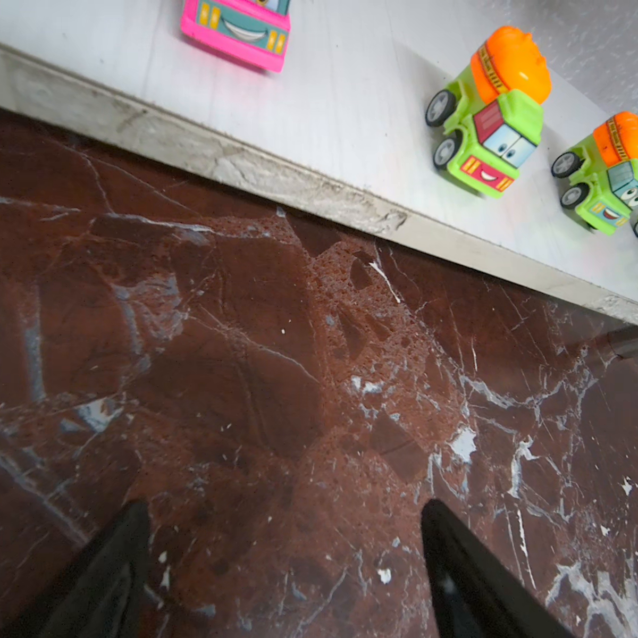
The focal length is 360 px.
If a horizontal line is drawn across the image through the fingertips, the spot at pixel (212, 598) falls below it.
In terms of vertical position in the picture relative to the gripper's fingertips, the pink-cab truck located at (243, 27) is further up.
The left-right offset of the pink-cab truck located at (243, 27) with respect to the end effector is 1.1 cm to the left.
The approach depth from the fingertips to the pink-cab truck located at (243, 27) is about 5.9 cm.
